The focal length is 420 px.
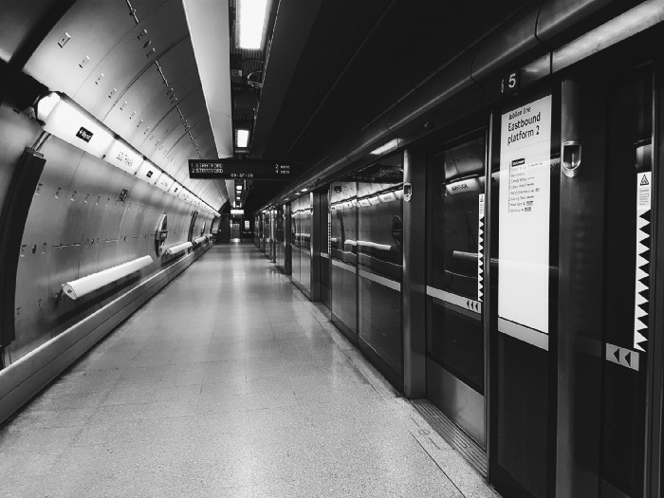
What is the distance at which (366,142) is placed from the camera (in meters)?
4.16

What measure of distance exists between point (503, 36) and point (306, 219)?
6.69 m

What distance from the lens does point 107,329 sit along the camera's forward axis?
5.47 metres

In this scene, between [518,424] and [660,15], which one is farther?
[518,424]

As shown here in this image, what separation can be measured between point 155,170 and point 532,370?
6506 mm

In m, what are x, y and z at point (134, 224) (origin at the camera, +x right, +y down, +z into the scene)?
(-3.36, -0.42, 7.15)

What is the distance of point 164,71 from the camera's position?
4488 millimetres

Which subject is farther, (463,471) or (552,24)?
(463,471)

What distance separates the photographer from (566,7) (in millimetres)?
1561

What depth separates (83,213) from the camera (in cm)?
466

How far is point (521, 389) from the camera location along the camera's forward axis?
201 centimetres

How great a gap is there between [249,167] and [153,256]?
9.13 feet

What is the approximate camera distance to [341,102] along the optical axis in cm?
491

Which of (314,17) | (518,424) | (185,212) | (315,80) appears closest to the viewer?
(518,424)

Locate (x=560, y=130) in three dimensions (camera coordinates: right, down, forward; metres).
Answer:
(0.92, -0.48, 1.69)

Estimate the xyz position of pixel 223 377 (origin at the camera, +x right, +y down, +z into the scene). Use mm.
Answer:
(-978, 1153, 3793)

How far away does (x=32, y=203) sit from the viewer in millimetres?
3416

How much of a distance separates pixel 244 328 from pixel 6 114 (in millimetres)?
3585

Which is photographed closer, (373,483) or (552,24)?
(552,24)

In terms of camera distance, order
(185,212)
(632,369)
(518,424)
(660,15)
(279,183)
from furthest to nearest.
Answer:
(279,183), (185,212), (518,424), (632,369), (660,15)

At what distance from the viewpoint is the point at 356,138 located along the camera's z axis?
4.64 metres

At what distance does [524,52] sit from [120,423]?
3.25 metres

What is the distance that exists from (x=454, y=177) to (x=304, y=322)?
11.6 ft
